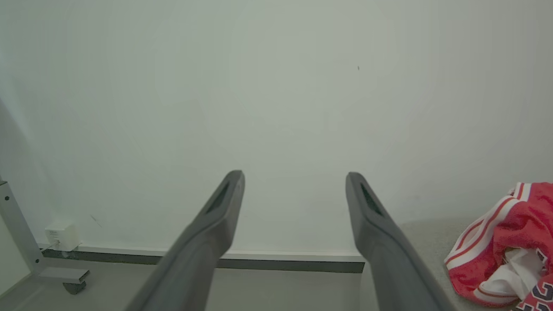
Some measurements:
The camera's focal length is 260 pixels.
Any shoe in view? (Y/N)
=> N.
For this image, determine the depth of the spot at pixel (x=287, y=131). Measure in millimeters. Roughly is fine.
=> Approx. 668 millimetres.
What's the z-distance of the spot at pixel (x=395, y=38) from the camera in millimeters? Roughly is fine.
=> Approx. 543 millimetres.
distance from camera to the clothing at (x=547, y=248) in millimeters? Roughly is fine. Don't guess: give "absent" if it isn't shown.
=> Approx. 212 millimetres.
